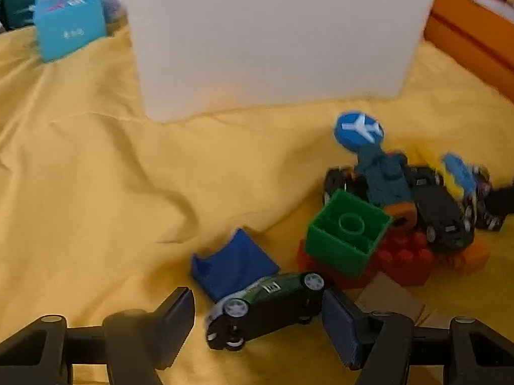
Using a camera-centered coordinate system with x right, y down, z forward, where is the green-and-black toy car, in cm?
Answer: (0.4, 4.2, 15.8)
